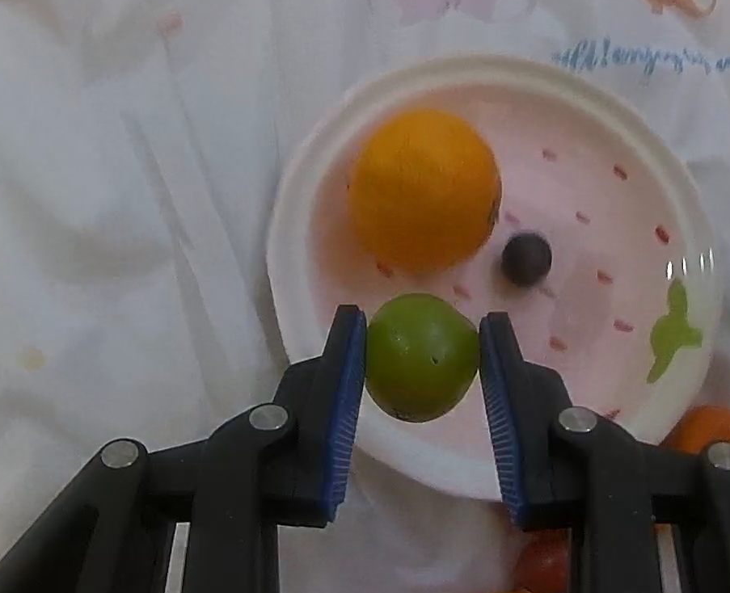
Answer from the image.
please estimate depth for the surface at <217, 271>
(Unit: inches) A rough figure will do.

about 8 in

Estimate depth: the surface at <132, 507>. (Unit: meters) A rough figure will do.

about 0.07 m

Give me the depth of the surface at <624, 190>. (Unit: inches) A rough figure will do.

about 9 in

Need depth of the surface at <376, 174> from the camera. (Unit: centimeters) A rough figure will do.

about 17 cm

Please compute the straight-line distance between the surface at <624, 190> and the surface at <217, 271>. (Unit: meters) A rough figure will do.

about 0.19 m

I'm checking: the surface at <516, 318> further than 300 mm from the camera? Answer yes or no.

no

